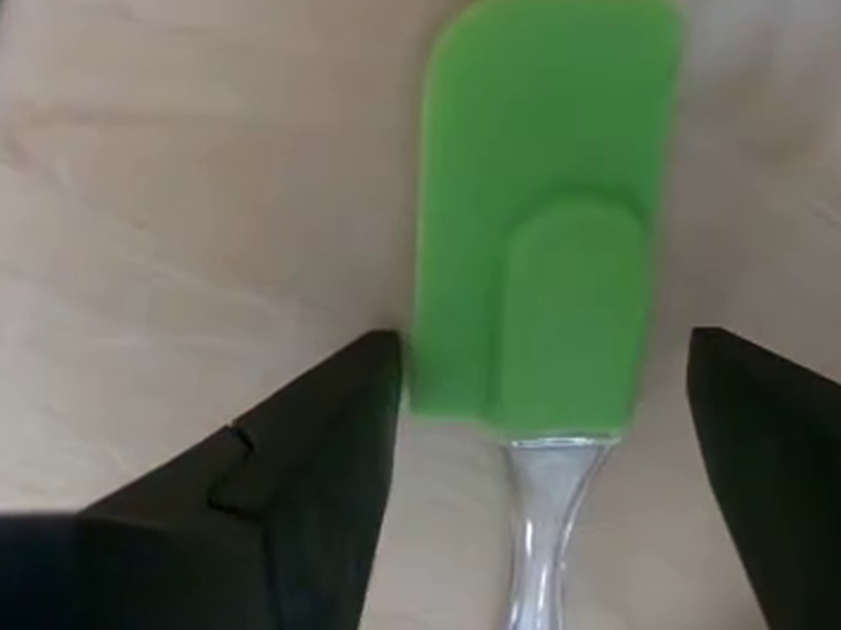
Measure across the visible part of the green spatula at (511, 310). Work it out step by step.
Real size ≈ 3.1 cm
Endpoints: (415, 299), (646, 327)
Apparent size = √((646 - 415)² + (327 - 299)²) = 233 px
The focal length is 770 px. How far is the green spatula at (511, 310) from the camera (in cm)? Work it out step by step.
Depth = focal length · real size / apparent size = 770 · 3.1 / 233 = 10.2 cm
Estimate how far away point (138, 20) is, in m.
0.091
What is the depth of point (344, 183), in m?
0.100
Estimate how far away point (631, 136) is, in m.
0.096
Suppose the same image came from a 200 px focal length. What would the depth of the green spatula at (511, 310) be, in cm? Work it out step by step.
Depth = focal length · real size / apparent size = 200 · 3.1 / 233 = 2.7 cm
